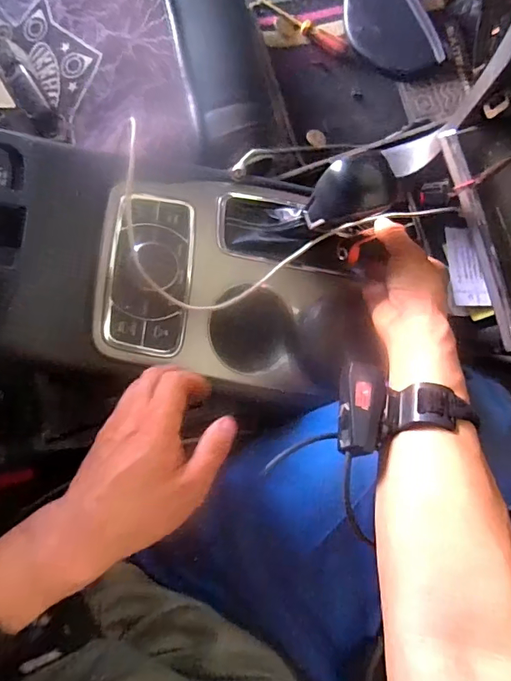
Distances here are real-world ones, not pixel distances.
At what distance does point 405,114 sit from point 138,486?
2.728 ft

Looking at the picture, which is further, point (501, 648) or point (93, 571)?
point (93, 571)

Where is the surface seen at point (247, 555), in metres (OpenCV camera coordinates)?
(-0.007, 0.188, 0.427)

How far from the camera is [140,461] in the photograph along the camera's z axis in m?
0.323

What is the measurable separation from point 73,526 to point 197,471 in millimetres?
83

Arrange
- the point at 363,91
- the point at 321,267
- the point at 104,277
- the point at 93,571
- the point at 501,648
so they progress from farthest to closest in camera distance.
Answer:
the point at 363,91, the point at 321,267, the point at 104,277, the point at 93,571, the point at 501,648

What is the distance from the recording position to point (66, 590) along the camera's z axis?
298 mm

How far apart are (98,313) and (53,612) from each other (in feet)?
0.724

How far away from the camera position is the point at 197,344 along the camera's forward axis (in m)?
0.444

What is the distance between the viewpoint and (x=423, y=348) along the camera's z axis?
0.383 metres

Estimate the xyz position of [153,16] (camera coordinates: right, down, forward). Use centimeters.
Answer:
(-11.9, -38.0, 53.7)

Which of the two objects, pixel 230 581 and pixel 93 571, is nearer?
pixel 93 571

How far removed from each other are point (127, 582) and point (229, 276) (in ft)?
0.942

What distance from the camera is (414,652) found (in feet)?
0.896

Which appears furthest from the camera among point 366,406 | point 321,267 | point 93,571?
point 321,267

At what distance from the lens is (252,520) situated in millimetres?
432

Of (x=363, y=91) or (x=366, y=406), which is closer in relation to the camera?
(x=366, y=406)

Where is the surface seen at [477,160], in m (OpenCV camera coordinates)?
(0.199, -0.162, 0.406)

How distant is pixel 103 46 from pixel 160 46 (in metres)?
0.077

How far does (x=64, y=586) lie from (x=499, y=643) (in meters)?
0.252

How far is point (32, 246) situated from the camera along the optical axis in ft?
1.254

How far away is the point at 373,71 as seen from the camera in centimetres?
86.8

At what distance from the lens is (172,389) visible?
359 mm
